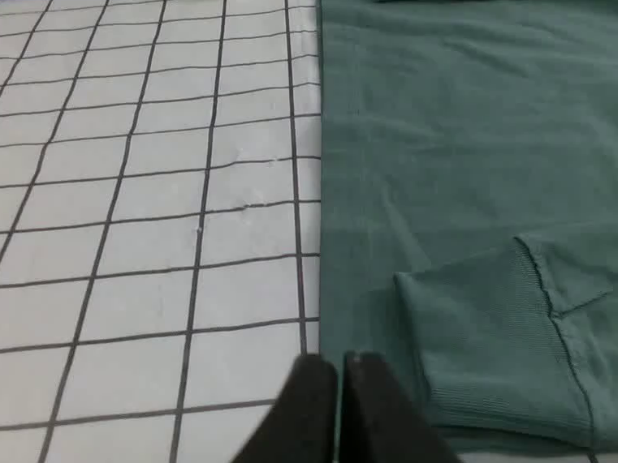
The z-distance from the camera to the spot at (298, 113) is 17 inches.
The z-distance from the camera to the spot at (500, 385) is 11 inches.
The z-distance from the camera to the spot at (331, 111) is 17 inches.
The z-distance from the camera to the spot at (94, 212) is 14 inches.
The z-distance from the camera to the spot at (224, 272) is 13 inches.
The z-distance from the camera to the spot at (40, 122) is 17 inches.
